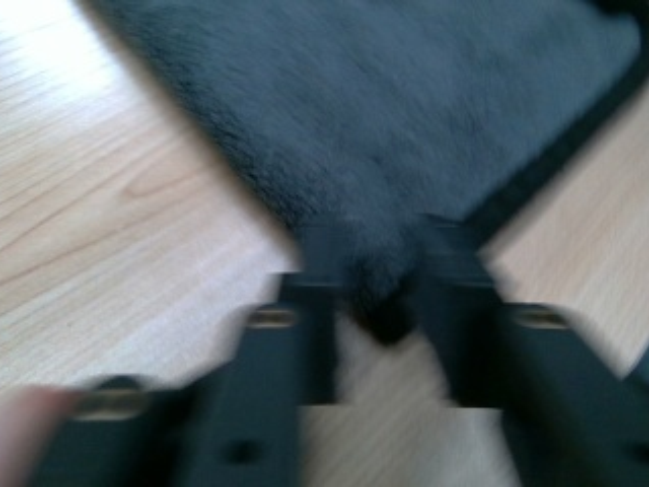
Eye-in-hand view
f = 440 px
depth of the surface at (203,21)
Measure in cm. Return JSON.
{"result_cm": 14.9}
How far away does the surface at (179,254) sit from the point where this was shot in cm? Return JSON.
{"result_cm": 11.9}
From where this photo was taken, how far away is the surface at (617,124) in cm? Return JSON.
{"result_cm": 15.7}
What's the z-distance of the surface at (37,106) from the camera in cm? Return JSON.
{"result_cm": 13.8}
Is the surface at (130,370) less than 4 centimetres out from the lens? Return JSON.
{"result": false}
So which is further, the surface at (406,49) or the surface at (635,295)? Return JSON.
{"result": "surface at (406,49)"}
